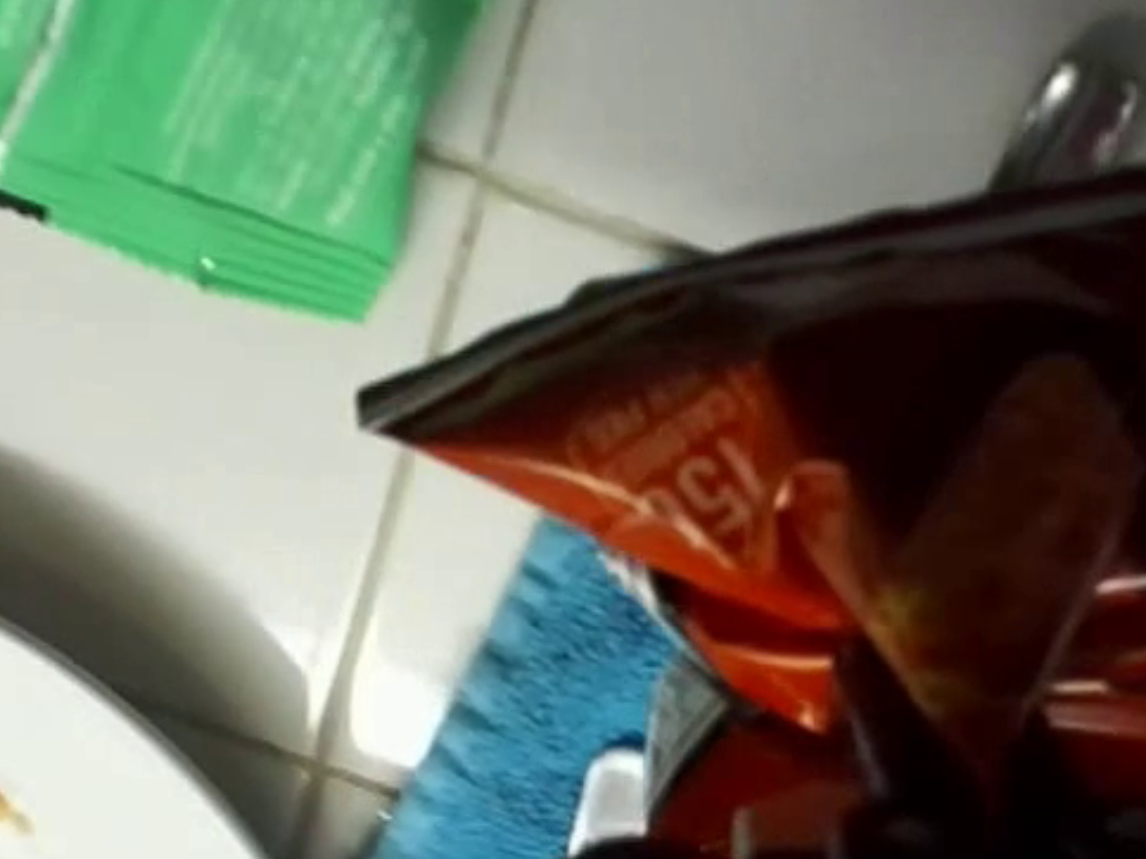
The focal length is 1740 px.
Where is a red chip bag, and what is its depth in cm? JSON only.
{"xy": [1064, 433], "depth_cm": 14.2}
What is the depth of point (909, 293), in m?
0.146
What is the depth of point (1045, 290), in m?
0.145
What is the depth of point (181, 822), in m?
0.293
